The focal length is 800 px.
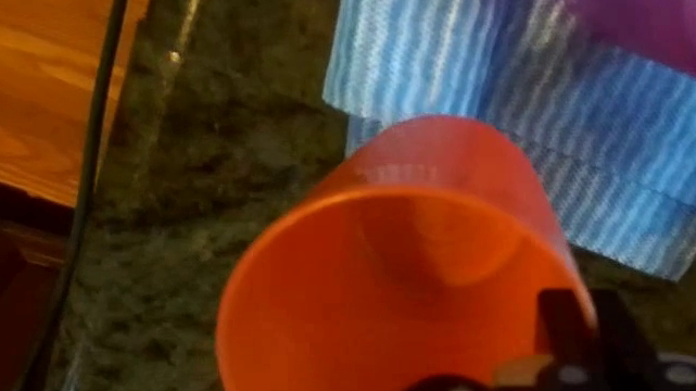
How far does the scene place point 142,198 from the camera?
298mm

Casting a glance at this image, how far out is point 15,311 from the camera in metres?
1.08

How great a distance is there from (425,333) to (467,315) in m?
0.01

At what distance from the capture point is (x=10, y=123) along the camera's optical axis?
1.31 metres

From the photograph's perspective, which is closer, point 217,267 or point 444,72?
point 444,72

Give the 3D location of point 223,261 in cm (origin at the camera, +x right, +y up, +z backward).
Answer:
(-4.7, -2.5, -30.8)

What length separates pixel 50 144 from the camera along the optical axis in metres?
1.32

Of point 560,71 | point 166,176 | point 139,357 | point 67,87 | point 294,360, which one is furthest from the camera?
point 67,87

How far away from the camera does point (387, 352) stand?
7.80 inches

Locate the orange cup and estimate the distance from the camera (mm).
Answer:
(427, 272), 224 mm

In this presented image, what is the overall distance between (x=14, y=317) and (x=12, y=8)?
0.46 m

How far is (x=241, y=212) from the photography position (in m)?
0.30

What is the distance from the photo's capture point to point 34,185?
1.35 metres

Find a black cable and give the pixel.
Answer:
(96,141)

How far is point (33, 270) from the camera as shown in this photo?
3.836ft

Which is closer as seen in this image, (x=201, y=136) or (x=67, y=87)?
(x=201, y=136)

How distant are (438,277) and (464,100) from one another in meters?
0.06

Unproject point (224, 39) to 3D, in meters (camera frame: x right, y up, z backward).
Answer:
(-0.040, 0.051, -0.273)

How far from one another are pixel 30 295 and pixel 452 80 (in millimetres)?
1008
